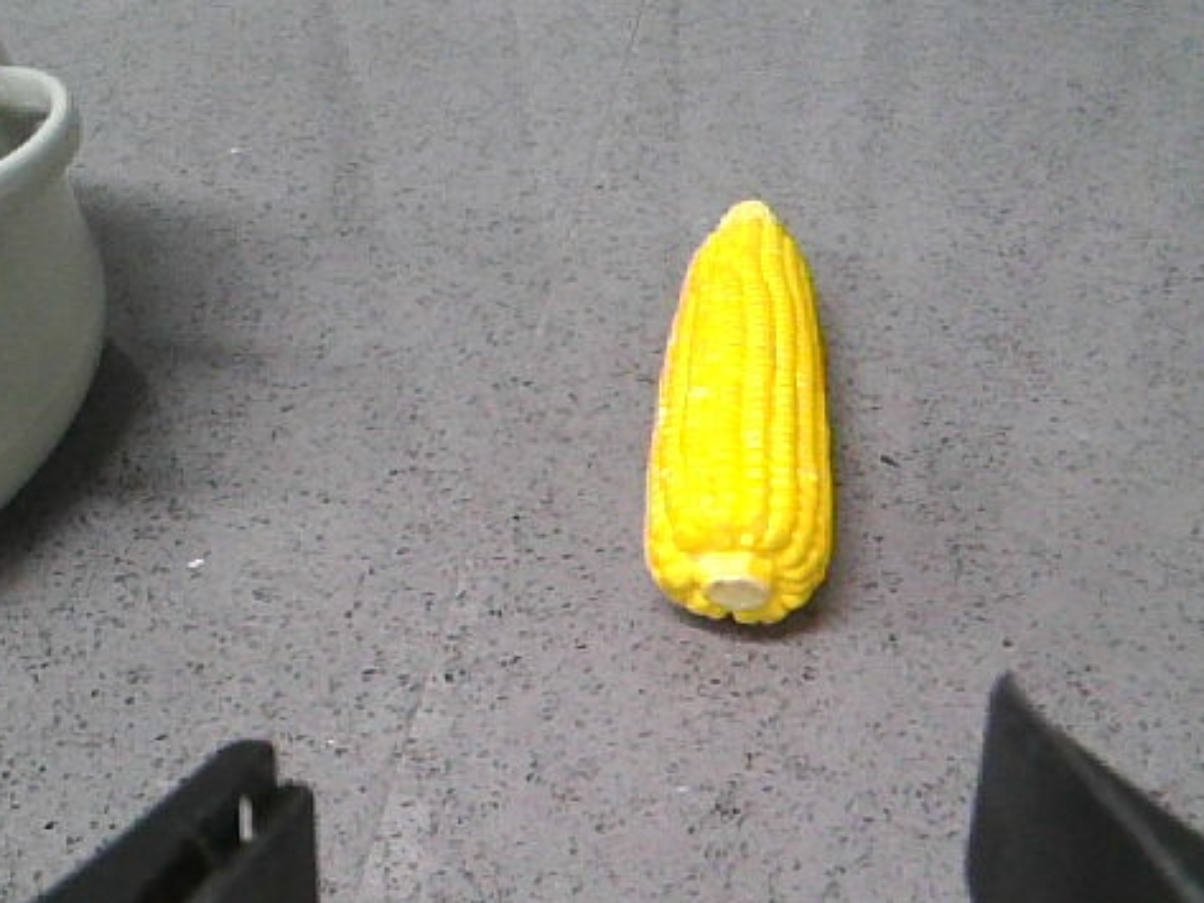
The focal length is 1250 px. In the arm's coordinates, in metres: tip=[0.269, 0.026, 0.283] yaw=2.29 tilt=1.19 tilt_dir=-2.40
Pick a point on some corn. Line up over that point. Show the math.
Corn: pixel (739, 482)
Spot straight below the gripper: below the picture
Offset right in the picture ≈ 0.024 m
Offset up in the picture ≈ 0.179 m
Picture right, in the arm's axes = (cos(yaw), sin(yaw)) = (cos(2.29), sin(2.29)) = (-0.659, 0.752)
Picture up, in the arm's axes = (-sin(yaw), cos(yaw)) = (-0.752, -0.659)
Move = offset right × picture right + offset up × picture up = 0.024 × (-0.659, 0.752) + 0.179 × (-0.752, -0.659) = (-0.150, -0.100) m
Target = tip + move = (0.269, 0.026) + (-0.150, -0.100) = (0.119, -0.074) m
Distance to move = √((-0.150)² + (-0.100)²) = 0.180 m
Already lined up (within 0.02 m)? 0.180 ≥ 0.02, so no
